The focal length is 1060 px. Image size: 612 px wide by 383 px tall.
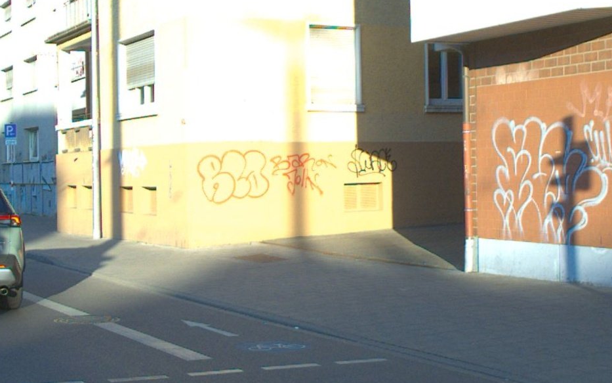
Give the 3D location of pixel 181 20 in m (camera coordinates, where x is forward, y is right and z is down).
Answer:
(22.13, -2.62, -3.41)

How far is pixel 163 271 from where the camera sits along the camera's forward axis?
706 inches

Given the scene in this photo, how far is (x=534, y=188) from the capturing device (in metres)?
15.0

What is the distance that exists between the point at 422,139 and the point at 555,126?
10051mm

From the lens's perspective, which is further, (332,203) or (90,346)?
(332,203)

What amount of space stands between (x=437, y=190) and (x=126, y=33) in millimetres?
8177

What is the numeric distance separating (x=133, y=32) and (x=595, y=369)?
18.0 meters

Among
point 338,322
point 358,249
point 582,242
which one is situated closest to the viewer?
point 338,322

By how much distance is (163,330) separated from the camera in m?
11.0

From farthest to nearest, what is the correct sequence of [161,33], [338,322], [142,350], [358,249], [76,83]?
1. [76,83]
2. [161,33]
3. [358,249]
4. [338,322]
5. [142,350]

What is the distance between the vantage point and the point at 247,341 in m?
10.4

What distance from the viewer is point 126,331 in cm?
1093

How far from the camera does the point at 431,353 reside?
31.5ft

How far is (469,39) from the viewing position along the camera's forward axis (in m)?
16.0

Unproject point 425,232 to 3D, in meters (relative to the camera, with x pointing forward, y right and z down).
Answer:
(22.22, 2.47, 0.82)

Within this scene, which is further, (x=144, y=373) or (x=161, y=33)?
(x=161, y=33)

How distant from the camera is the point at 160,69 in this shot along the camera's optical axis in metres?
23.4

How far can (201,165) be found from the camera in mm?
21967

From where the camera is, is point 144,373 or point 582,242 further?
point 582,242

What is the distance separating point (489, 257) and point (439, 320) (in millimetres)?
4596

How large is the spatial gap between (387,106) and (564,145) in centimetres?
992

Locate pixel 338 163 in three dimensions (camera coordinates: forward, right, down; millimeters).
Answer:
(23535, 711, -585)

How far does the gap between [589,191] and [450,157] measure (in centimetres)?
1094
